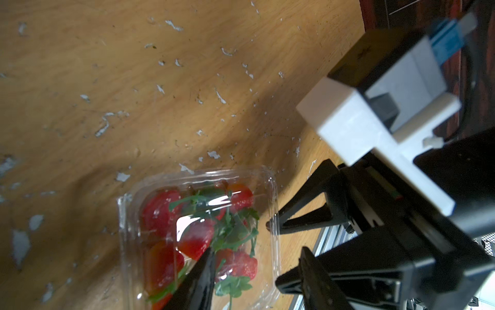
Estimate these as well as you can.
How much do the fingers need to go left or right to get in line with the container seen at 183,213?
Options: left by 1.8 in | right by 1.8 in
left by 1.8 in
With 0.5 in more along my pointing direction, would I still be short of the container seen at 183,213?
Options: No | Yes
Yes
